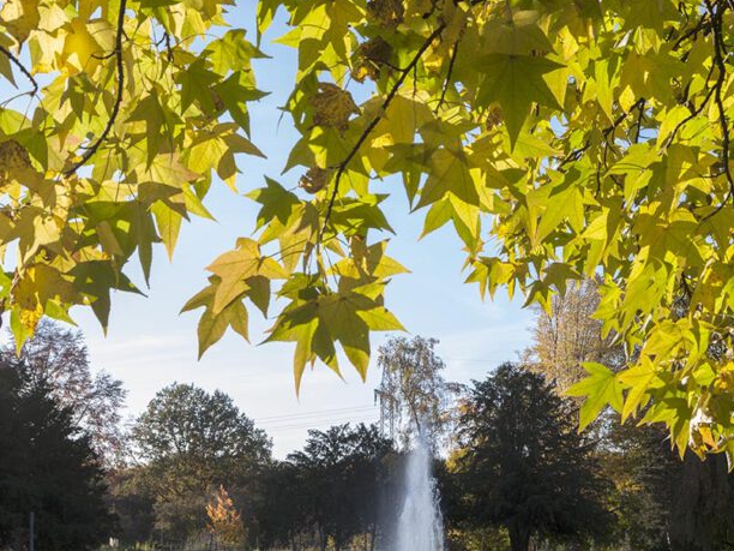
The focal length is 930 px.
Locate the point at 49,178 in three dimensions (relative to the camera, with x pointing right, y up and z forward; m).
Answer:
(-0.72, 0.22, 2.20)

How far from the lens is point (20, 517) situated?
29202mm

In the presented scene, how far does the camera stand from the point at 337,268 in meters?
2.14

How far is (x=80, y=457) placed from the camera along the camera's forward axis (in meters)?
32.3

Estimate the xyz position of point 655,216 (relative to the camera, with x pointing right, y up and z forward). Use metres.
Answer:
(0.89, 0.18, 2.83)

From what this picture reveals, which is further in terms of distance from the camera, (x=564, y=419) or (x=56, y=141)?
(x=564, y=419)

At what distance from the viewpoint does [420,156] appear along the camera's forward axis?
1954 millimetres

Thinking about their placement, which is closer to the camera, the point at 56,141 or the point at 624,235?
the point at 56,141

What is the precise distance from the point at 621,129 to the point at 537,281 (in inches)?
29.7

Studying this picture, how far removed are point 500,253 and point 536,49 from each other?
2706 millimetres

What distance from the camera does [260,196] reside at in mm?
1968

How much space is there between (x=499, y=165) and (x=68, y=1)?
1.17m

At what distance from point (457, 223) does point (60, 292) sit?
896 mm

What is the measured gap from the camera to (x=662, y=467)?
1423 inches

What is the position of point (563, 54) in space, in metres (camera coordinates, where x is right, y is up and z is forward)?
(0.59, 0.66, 2.82)

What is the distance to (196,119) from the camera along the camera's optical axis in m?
2.40

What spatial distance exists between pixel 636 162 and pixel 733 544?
1405 inches

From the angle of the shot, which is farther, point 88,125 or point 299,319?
point 88,125

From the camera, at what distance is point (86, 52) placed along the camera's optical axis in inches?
86.8

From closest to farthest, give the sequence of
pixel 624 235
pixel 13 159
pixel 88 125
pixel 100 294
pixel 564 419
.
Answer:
1. pixel 100 294
2. pixel 13 159
3. pixel 88 125
4. pixel 624 235
5. pixel 564 419

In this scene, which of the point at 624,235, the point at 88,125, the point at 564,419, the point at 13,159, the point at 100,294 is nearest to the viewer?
the point at 100,294

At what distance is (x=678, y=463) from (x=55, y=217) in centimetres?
3796

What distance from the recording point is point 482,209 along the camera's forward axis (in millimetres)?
2412
